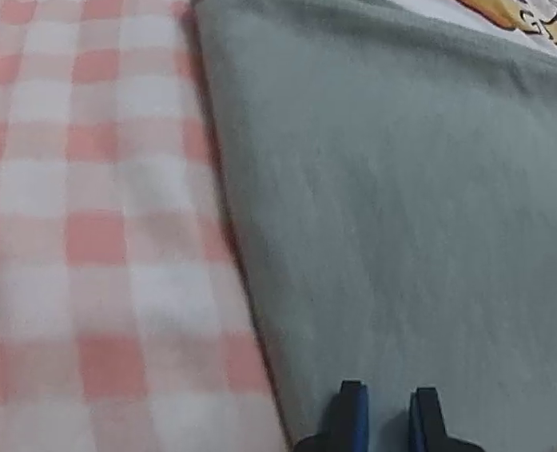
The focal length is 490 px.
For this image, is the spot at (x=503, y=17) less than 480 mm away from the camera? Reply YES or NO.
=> YES
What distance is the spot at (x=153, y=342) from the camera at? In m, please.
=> about 0.115 m
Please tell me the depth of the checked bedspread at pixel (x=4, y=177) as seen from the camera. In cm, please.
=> about 12.3 cm
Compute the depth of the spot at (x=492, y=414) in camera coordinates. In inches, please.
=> about 4.8 in
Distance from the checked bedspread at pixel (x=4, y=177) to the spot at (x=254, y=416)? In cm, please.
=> about 9.5 cm
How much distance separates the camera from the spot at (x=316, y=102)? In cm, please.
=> about 15.9 cm
